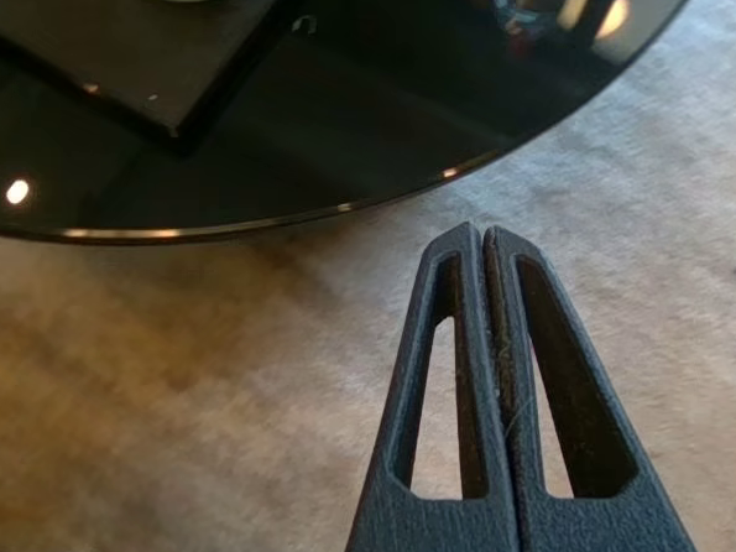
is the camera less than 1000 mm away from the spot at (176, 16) yep
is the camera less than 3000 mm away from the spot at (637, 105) yep
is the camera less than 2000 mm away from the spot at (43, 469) yep
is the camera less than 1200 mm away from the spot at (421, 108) yep
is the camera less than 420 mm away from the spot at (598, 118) nope
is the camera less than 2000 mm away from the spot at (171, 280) yep
